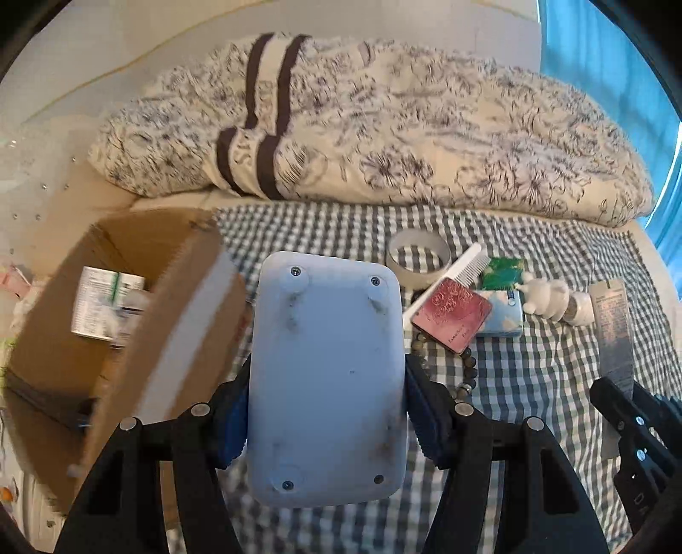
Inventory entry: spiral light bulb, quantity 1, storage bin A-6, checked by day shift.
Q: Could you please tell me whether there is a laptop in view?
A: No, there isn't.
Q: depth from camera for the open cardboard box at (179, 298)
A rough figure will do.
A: roughly 167 millimetres
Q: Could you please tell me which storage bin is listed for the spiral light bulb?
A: Bin A-6.
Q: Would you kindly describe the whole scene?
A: A black gripper holds a pale, rounded rectangular object above a checked cloth, where a roll of tape, a light-coloured comb, a red card-like item, a white spiral bulb and other small things lie. An open cardboard box stands on the left, with a folded floral cover along the back. A bright blue curtain hangs at the upper right.
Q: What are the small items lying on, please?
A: A black-and-white checked cloth.
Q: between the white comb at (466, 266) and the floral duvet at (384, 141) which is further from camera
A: the floral duvet
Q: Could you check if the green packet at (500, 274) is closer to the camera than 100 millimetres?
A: nope
